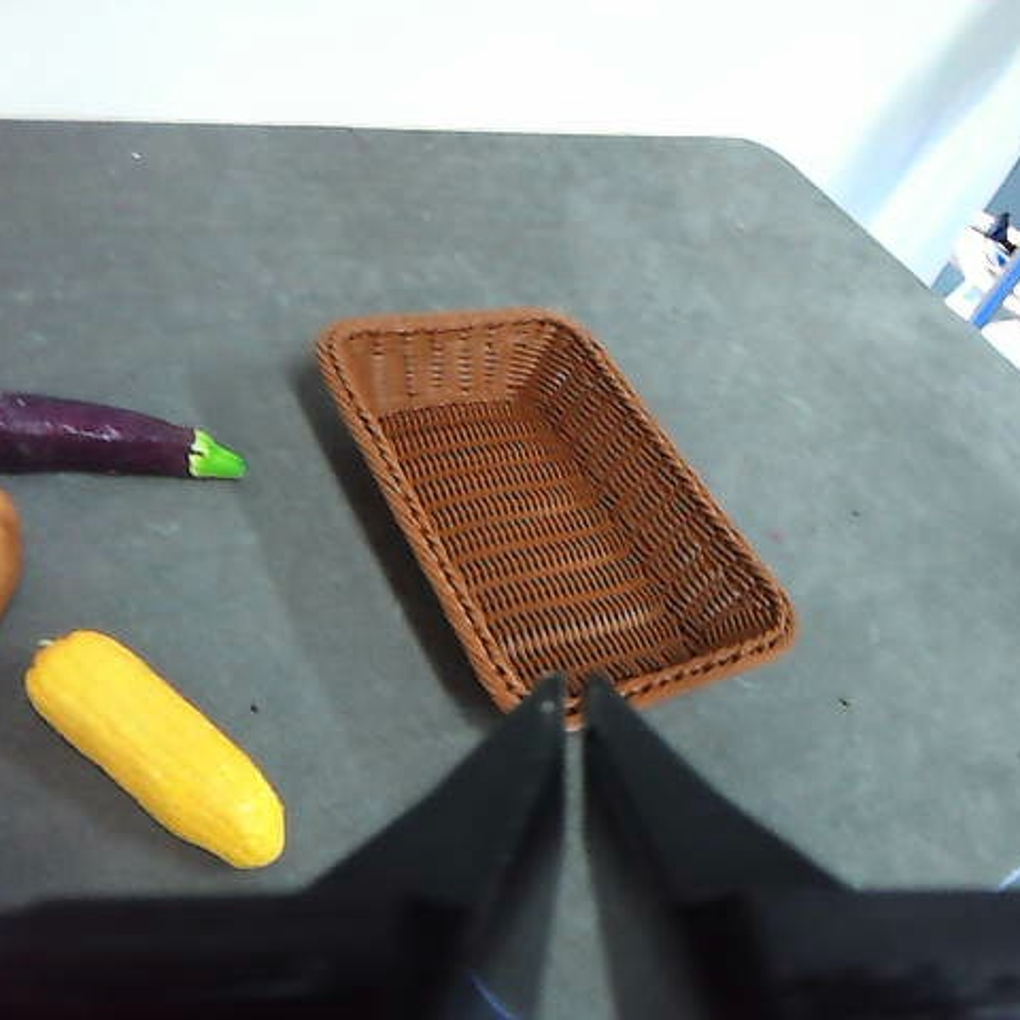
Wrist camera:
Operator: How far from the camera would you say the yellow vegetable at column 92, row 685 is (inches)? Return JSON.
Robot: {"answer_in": 15.7}
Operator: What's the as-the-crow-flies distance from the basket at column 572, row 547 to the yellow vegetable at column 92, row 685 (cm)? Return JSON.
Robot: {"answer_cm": 28.3}
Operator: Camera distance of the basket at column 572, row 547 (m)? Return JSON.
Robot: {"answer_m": 0.595}
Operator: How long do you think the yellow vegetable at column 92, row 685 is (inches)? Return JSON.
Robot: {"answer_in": 5.2}
